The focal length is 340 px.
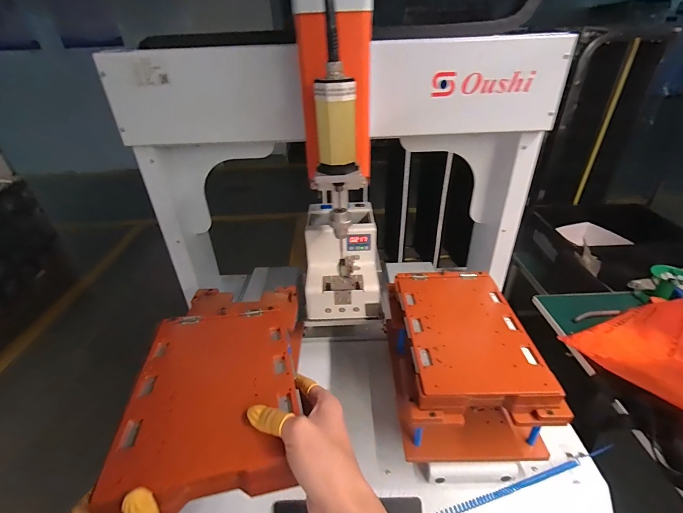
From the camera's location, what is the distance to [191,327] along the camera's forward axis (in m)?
0.457

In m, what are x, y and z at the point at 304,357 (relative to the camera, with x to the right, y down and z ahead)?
(-0.068, 0.187, 0.632)

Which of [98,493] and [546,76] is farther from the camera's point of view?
[546,76]

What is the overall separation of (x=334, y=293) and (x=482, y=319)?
0.240 meters

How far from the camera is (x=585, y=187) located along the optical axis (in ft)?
5.054

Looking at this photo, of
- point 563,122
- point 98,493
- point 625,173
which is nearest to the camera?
point 98,493

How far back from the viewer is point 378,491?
1.549 feet

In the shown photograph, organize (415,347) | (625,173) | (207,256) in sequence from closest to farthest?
1. (415,347)
2. (207,256)
3. (625,173)

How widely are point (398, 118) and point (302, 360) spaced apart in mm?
447

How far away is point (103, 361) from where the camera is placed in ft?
4.910

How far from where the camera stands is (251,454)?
28.7cm

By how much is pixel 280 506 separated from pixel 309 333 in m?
0.308

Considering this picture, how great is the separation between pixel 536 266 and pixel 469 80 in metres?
1.080

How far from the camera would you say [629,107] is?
1.350 meters

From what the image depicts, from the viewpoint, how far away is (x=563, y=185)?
1.581 meters

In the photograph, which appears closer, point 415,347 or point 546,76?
point 415,347

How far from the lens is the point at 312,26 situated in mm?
415

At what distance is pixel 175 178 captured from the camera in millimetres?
636

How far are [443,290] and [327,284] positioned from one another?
0.645 ft

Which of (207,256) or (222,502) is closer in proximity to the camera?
(222,502)

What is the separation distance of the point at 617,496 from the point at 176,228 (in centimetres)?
133.0

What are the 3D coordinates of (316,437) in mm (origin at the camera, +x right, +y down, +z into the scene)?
(-20, 147, 276)

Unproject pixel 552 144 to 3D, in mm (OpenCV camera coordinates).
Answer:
(832, -442, 1343)
